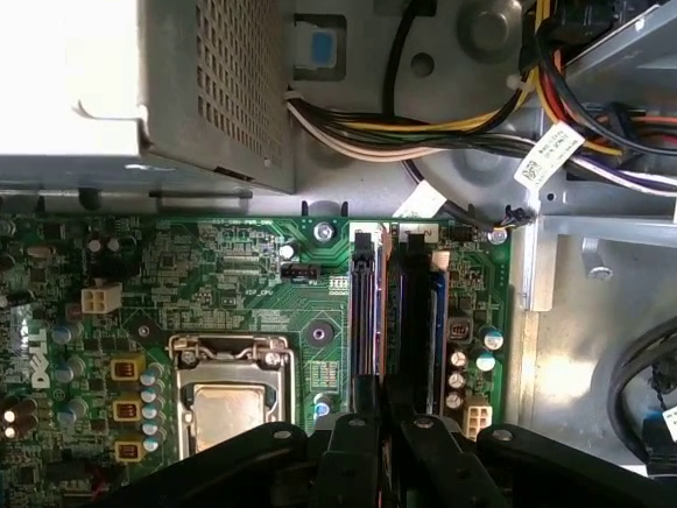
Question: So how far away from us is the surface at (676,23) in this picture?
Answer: Approx. 4.1 in.

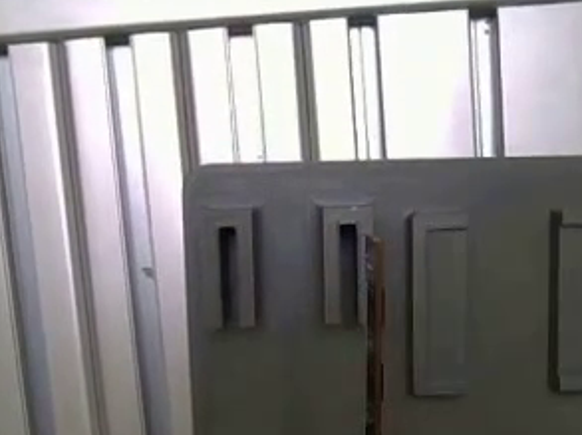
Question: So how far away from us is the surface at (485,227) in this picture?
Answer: Approx. 9.9 in.

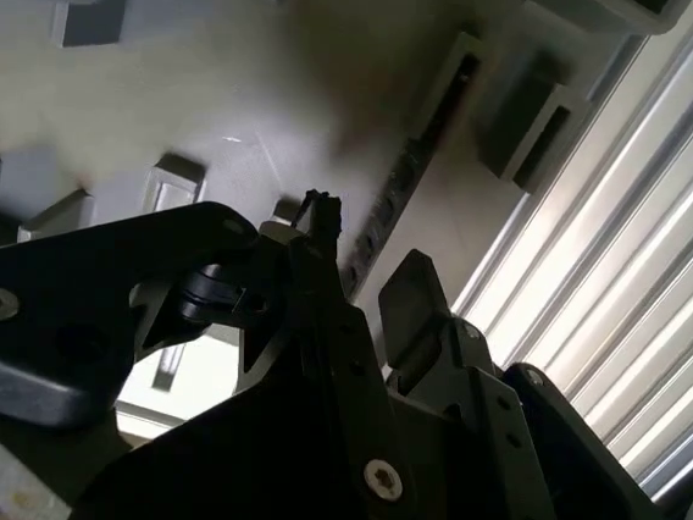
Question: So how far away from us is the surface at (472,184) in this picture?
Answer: Approx. 7.4 in.

